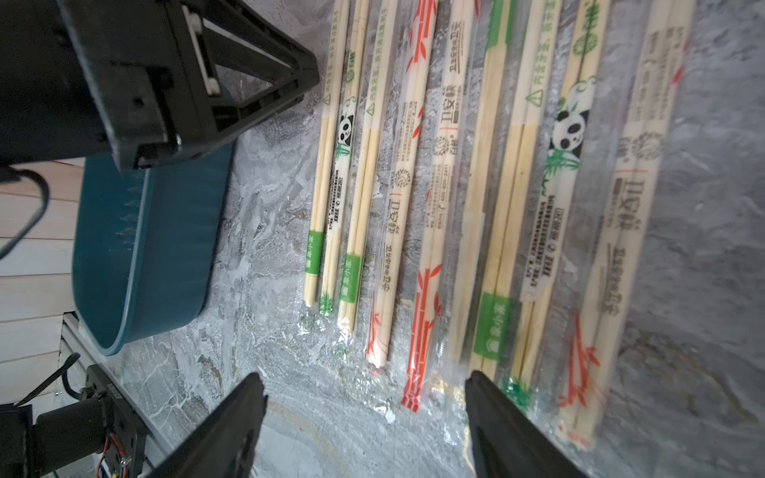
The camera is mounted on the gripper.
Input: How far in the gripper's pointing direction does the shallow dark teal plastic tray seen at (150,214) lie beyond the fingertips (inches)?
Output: 4
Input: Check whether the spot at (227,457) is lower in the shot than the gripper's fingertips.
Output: yes
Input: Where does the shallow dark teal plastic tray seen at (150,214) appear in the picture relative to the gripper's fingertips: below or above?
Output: above
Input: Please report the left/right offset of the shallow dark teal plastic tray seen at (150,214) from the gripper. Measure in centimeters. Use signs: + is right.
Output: -16
